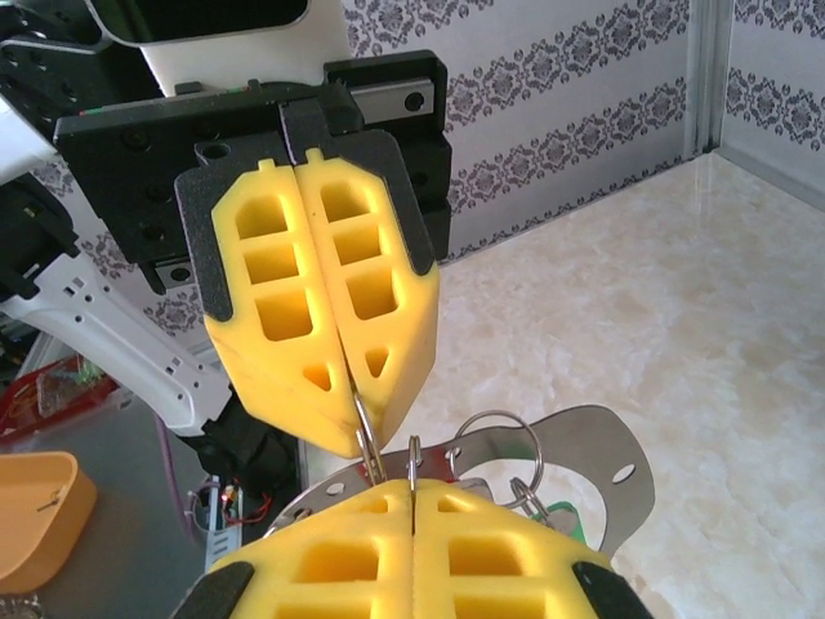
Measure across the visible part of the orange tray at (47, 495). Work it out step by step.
Actual size: about 15.7 cm
Edge pixels: (48, 453), (48, 579)
Size in pixels = 579 - 453 = 126 px
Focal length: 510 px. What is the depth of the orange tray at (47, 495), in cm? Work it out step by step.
Depth = focal length * actual size / size in pixels = 510 * 15.7 / 126 = 63.5 cm
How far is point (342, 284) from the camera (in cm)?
10.8
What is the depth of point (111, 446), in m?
0.742
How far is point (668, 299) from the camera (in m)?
0.607
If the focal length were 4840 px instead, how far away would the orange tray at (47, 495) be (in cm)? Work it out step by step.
Depth = focal length * actual size / size in pixels = 4840 * 15.7 / 126 = 603.1 cm
